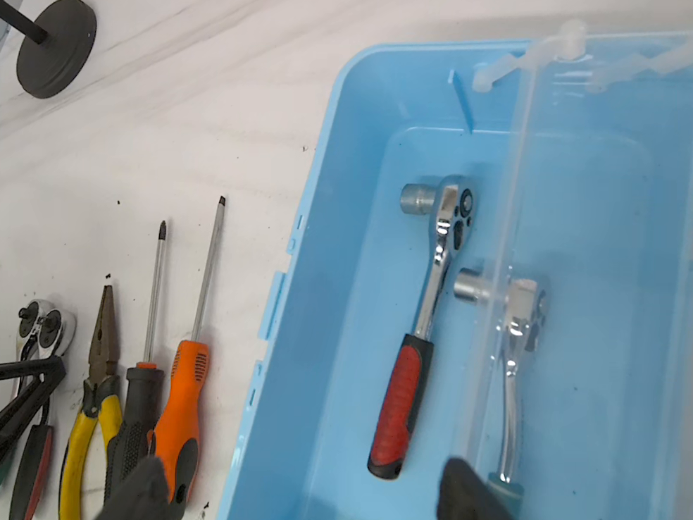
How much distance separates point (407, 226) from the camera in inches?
11.20

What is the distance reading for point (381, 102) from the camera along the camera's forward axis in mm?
268

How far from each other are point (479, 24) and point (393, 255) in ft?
0.488

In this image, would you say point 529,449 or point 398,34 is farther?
point 398,34

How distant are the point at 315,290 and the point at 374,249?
53mm

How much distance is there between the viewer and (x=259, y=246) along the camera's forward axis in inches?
12.82

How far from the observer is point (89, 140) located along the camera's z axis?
1.405 feet

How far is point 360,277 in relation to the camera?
28.9 centimetres

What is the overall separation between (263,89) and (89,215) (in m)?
0.193

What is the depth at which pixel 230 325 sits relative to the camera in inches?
12.61

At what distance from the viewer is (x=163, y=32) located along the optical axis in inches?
16.60

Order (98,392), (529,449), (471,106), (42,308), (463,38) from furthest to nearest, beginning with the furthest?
(42,308), (98,392), (463,38), (471,106), (529,449)

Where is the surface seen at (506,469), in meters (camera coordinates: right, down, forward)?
(0.071, 0.088, 0.232)

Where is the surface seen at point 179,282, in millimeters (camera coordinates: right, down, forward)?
(-126, 15, 345)

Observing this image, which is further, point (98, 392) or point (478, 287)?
point (98, 392)

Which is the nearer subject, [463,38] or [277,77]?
[463,38]

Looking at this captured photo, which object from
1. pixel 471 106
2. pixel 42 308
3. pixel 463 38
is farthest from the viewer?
pixel 42 308

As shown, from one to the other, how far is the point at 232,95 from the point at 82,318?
0.213 metres

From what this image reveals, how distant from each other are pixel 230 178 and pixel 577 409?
25.5 cm

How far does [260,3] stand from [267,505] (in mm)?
347

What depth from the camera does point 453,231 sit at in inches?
10.03

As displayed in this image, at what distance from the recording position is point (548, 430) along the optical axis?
23.7 cm

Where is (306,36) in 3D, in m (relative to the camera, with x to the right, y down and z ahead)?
(-0.032, -0.162, 0.353)
